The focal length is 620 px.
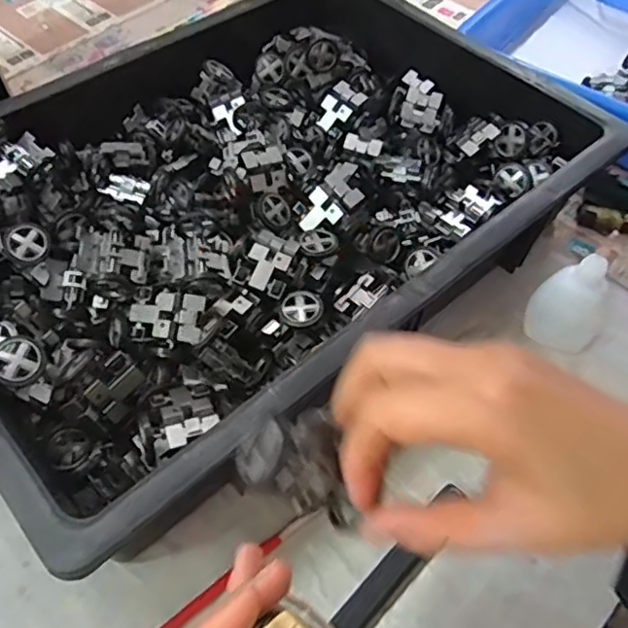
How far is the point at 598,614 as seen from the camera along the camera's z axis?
0.337 meters

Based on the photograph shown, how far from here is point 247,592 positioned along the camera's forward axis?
0.664 feet

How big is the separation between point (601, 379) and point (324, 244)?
208 millimetres

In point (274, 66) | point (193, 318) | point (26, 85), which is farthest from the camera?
point (26, 85)

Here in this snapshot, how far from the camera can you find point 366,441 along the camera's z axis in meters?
0.211

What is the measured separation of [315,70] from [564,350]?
289mm

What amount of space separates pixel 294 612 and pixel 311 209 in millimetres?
282

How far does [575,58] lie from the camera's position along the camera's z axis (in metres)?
0.646

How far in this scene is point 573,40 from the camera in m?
0.654

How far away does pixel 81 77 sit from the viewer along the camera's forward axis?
0.450 m

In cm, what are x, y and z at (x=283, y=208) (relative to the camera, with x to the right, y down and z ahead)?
(-2.1, -7.3, 42.3)

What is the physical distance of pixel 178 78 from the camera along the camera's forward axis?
0.503 m

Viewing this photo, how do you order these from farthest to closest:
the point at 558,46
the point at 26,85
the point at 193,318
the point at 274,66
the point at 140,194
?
the point at 558,46, the point at 26,85, the point at 274,66, the point at 140,194, the point at 193,318

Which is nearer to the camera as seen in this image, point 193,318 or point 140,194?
point 193,318

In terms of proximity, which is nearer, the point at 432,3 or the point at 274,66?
the point at 274,66

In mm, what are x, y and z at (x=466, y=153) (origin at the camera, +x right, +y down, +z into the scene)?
(110, -117, 452)

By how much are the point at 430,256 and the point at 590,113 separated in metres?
0.167

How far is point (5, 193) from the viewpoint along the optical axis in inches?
15.63

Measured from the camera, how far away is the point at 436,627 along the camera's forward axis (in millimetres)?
337

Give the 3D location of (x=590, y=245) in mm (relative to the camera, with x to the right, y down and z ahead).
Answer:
(216, -55, 496)

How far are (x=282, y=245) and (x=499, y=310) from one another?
0.166 meters

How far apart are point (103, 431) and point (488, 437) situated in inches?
9.00

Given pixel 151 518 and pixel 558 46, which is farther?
pixel 558 46
